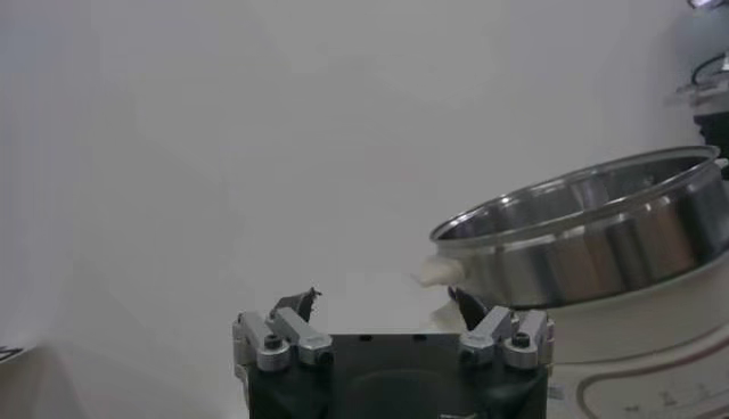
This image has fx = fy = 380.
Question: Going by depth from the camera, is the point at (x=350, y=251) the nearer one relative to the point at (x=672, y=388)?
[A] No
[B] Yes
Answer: [A] No

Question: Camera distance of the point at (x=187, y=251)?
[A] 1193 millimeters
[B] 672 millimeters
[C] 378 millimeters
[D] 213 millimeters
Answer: [B] 672 millimeters

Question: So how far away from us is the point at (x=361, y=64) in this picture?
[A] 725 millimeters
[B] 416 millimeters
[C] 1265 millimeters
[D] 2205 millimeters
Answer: [A] 725 millimeters

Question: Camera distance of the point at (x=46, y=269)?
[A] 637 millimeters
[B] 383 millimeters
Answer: [A] 637 millimeters

